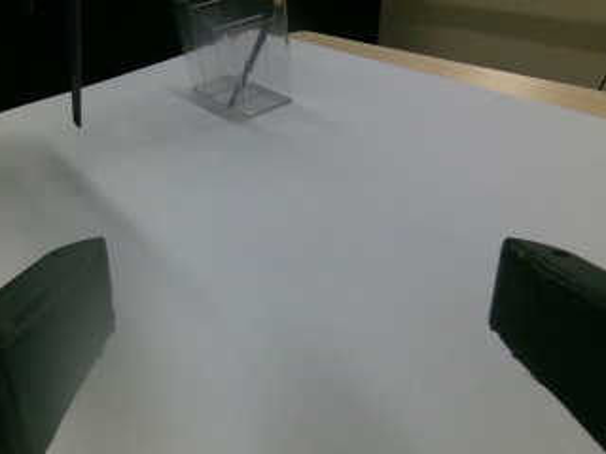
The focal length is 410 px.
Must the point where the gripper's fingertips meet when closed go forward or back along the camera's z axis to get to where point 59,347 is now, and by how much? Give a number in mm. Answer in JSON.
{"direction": "back", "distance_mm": 45}

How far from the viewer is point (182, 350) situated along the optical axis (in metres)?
0.206

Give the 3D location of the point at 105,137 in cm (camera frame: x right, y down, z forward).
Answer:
(-20.5, -9.3, 40.8)

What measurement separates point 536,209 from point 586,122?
0.451 ft

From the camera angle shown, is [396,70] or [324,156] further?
[396,70]

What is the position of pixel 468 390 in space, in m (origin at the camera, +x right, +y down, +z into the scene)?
(0.070, 0.070, 0.182)

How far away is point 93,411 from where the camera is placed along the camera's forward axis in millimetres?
182

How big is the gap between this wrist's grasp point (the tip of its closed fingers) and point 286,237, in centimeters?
15.6

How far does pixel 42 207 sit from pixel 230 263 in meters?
0.185

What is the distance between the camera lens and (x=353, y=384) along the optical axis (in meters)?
0.187

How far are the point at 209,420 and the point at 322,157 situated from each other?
0.224 m

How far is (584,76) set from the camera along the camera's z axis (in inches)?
52.00

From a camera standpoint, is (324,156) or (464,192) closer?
(464,192)

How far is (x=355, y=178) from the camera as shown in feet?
1.029

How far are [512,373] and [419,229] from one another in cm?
10.1

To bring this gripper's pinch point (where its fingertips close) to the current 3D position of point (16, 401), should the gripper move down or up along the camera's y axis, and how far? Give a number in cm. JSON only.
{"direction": "down", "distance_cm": 2.0}

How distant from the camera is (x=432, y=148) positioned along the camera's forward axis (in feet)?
1.115

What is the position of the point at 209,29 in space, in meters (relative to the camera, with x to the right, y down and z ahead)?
(-0.090, -0.190, 0.387)

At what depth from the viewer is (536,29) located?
4.394ft

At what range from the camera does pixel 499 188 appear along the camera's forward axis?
0.293 meters

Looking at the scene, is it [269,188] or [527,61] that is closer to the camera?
[269,188]

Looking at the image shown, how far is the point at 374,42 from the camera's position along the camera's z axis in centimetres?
137.3

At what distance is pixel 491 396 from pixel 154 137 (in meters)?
0.351

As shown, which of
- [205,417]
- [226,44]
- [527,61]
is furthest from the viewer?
[527,61]

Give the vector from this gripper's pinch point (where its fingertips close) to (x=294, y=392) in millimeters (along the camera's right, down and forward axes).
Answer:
(-2, 68, 73)

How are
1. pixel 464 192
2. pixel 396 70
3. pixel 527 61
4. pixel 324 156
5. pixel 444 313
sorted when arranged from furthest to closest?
pixel 527 61, pixel 396 70, pixel 324 156, pixel 464 192, pixel 444 313

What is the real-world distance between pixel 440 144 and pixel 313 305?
192 mm
